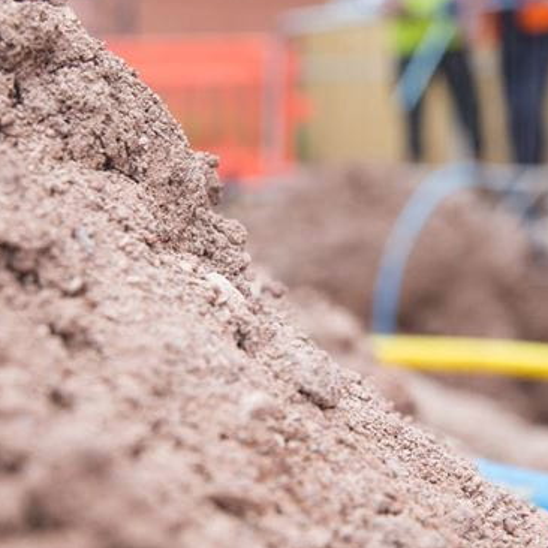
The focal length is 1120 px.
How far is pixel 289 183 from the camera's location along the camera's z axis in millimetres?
6245

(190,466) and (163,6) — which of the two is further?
(163,6)

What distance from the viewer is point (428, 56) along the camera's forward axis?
689cm

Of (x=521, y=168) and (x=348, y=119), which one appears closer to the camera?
(x=521, y=168)

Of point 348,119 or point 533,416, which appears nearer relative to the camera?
point 533,416

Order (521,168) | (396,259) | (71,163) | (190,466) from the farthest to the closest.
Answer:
1. (521,168)
2. (396,259)
3. (71,163)
4. (190,466)

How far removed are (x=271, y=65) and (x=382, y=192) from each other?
2147 mm

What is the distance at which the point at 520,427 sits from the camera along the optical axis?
3608 mm

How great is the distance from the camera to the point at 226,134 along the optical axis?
755 cm

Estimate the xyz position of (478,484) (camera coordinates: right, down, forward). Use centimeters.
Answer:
(20, 21, 112)

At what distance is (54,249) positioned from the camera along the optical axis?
2.94ft

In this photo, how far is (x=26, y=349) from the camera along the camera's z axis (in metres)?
0.80

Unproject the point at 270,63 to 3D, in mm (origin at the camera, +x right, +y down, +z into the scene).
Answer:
(-25, -1438, 7671)

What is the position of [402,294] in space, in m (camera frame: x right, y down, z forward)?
(0.62, 0.10, 5.47)

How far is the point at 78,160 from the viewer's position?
3.37 feet

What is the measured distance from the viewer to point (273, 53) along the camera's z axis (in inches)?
304

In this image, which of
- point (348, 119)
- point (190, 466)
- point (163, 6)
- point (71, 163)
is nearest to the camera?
point (190, 466)

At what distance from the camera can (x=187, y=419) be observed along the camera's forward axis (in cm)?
84

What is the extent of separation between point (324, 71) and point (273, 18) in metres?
2.94

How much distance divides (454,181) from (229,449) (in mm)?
5058

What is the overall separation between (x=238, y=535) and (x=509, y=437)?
7.88 feet

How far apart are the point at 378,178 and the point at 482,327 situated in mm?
994

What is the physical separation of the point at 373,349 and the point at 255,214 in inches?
134
